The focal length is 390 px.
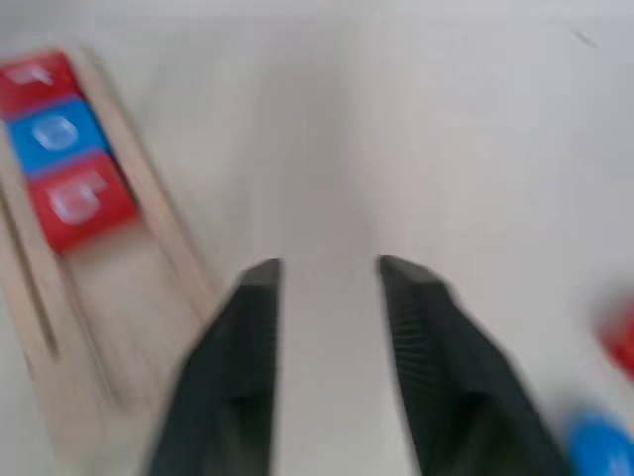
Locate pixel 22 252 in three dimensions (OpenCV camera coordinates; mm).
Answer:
(-105, 5, 141)

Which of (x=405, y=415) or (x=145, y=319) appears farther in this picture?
(x=145, y=319)

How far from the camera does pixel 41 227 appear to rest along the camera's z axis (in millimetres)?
141

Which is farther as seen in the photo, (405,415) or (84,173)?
(84,173)

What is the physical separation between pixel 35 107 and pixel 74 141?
0.029m

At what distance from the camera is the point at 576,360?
0.131 m

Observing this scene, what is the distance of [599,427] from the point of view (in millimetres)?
120

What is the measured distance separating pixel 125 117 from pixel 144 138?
0.015 metres

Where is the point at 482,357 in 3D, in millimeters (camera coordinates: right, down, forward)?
(28, 20, 64)

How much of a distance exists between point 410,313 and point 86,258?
120 mm

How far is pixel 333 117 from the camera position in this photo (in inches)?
7.06

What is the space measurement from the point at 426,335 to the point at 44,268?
13.5cm

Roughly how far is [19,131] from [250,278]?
0.136 meters

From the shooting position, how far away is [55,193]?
0.468ft

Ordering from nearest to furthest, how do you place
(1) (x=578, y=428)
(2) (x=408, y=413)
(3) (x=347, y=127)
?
(2) (x=408, y=413) < (1) (x=578, y=428) < (3) (x=347, y=127)

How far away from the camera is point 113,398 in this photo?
0.120m

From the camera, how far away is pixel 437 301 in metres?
0.073

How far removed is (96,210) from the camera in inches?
5.58

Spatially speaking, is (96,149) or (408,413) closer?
(408,413)

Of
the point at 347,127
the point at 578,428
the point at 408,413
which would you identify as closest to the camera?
the point at 408,413

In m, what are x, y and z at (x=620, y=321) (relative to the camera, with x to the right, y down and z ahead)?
(0.111, 0.030, 0.138)

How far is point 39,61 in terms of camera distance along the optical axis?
0.174 m

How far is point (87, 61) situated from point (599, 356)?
244mm
